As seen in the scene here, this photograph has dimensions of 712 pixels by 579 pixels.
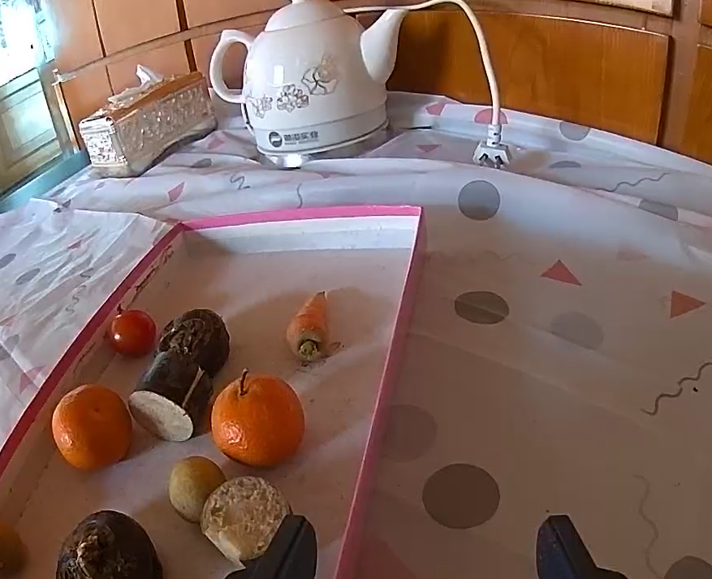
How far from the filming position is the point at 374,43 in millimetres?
466

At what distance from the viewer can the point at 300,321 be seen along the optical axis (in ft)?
0.82

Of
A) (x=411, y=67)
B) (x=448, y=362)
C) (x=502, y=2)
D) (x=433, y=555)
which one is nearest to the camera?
(x=433, y=555)

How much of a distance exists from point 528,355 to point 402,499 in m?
0.10

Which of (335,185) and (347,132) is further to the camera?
(347,132)

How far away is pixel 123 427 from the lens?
215 millimetres

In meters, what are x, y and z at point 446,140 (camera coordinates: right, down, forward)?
(0.091, -0.162, 0.515)

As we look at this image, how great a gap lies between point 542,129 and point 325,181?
22.7cm

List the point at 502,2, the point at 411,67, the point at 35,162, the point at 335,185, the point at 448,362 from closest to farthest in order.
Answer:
the point at 448,362, the point at 335,185, the point at 502,2, the point at 411,67, the point at 35,162

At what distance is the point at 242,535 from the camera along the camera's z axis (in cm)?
15.4

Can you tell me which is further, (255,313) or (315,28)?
(315,28)

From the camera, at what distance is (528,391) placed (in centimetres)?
22.3

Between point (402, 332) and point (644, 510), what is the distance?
140 mm

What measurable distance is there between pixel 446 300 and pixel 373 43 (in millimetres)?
317

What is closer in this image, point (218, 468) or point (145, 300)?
point (218, 468)

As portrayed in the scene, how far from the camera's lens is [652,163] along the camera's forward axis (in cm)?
40.0

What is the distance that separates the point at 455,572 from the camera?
0.16m

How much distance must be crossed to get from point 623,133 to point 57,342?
0.53m

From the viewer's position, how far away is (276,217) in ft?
1.15

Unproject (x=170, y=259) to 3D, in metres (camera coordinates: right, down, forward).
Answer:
(-0.138, -0.027, 0.357)

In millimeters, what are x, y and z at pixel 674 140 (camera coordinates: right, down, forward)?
(299, -163, 405)

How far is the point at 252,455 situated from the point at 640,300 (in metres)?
0.24

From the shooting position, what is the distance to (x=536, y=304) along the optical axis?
27.6 centimetres
